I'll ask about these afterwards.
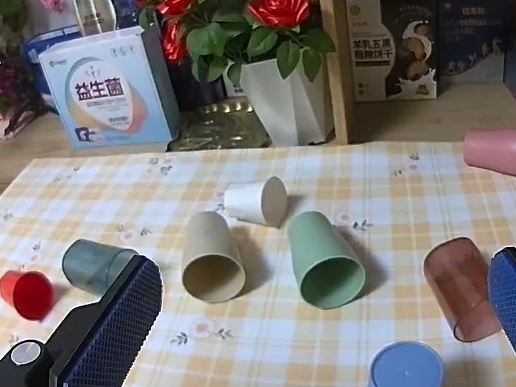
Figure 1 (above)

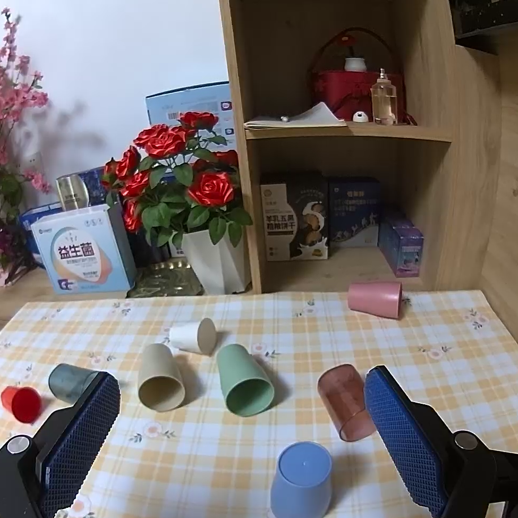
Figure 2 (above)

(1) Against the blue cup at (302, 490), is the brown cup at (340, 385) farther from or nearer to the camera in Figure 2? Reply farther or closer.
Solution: farther
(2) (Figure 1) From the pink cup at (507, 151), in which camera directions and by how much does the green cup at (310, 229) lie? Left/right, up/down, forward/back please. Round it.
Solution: 11 in to the left; 3 in down; 4 in back
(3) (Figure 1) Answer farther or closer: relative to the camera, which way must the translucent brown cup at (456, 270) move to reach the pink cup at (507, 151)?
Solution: farther
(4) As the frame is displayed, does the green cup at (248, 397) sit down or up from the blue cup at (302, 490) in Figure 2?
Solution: up
